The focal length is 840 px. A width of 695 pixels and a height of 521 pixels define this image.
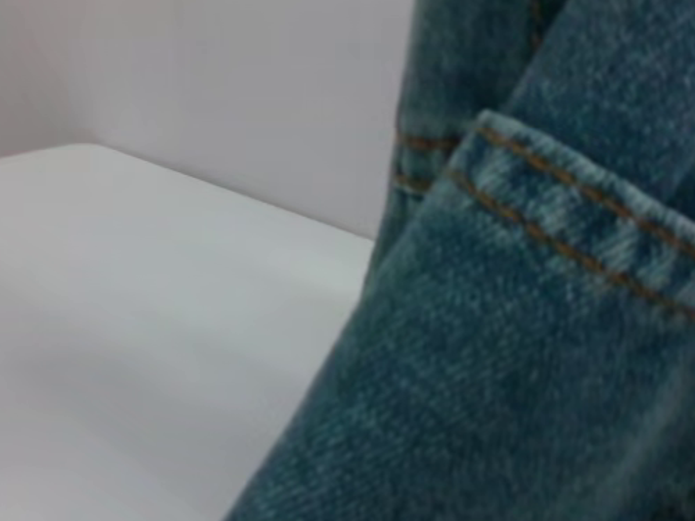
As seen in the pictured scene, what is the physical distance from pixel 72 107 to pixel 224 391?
412 millimetres

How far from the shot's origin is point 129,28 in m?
0.596

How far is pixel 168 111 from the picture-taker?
0.600 meters

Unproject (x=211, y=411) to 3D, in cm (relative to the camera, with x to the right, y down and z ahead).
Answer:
(-5.3, 5.9, 32.8)

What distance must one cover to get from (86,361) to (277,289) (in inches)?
4.25

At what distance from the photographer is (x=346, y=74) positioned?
18.83 inches

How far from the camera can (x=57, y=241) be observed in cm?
49.5

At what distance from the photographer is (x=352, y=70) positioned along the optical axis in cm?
47.5

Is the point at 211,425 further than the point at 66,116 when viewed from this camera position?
No

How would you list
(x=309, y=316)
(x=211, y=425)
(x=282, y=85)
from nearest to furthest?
(x=211, y=425) → (x=309, y=316) → (x=282, y=85)

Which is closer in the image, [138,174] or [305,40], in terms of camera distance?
[305,40]

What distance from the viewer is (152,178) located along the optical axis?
61.1 cm

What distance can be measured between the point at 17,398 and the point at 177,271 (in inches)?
5.23

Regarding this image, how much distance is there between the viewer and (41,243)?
49.0 centimetres

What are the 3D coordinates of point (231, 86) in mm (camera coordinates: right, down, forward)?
(-75, -112, 547)

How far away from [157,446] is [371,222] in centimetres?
22.8

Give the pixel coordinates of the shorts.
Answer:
(558, 368)

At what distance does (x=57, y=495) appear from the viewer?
28.3 centimetres
